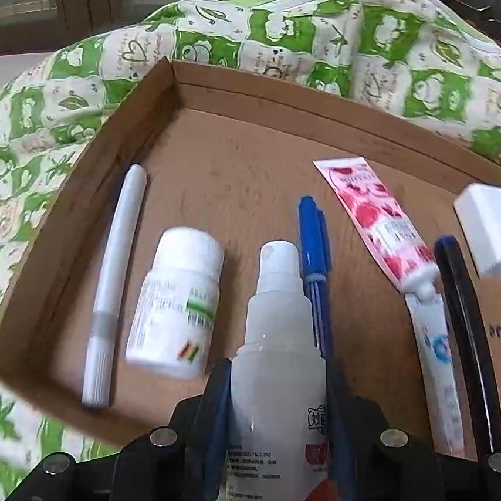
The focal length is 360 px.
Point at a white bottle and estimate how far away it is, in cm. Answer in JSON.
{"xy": [279, 486], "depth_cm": 8.7}
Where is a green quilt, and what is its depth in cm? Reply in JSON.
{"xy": [334, 25], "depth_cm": 20.1}
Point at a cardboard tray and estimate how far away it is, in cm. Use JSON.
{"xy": [227, 146], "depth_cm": 21.3}
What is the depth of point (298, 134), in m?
0.226
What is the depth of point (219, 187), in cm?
19.9
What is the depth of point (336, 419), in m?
0.091
